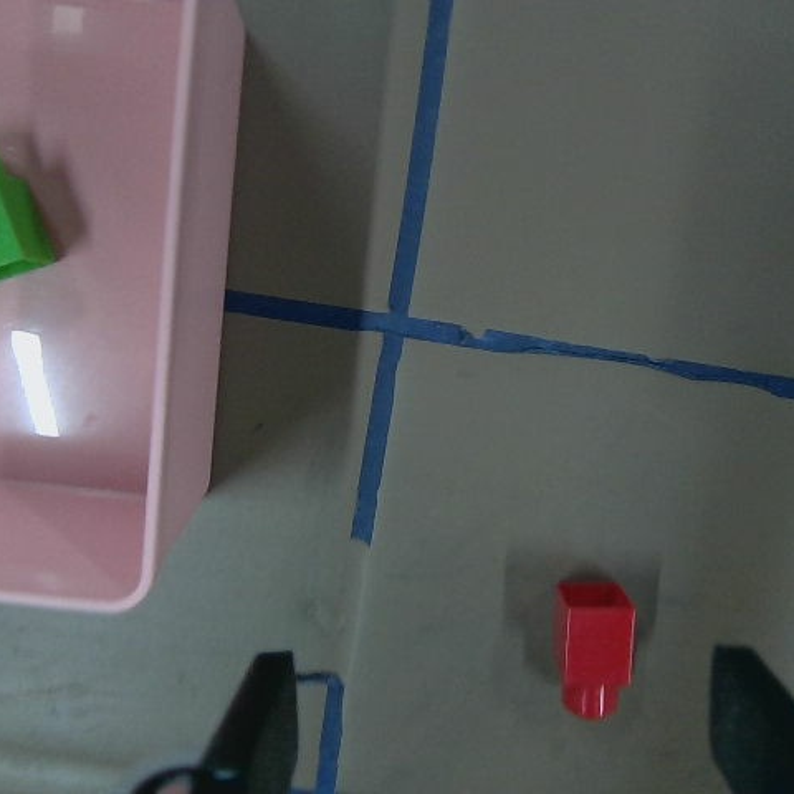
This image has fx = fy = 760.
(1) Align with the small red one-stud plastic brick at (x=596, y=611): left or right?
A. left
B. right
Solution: B.
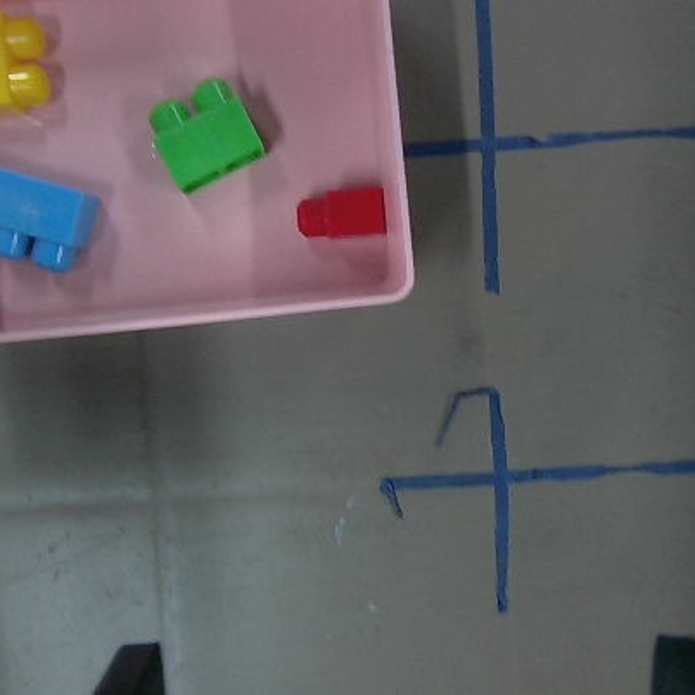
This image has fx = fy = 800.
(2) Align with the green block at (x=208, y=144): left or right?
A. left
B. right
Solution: A.
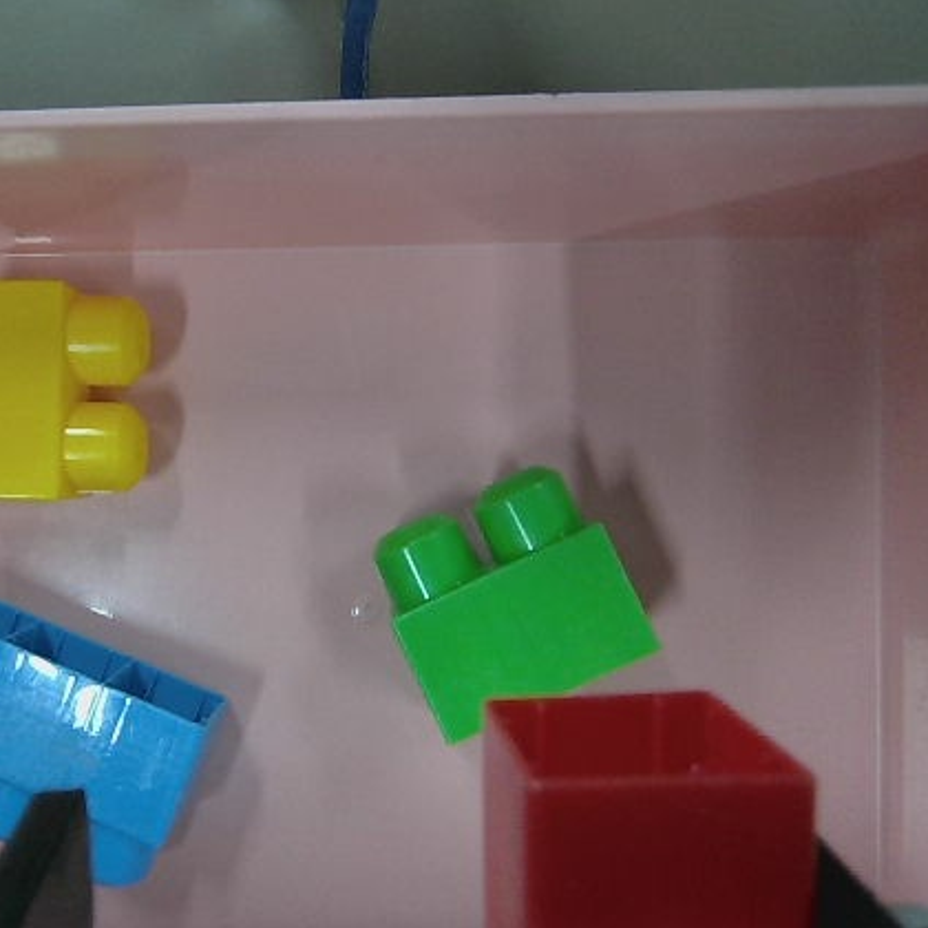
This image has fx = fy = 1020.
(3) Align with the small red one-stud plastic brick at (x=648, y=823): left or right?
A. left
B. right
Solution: B.
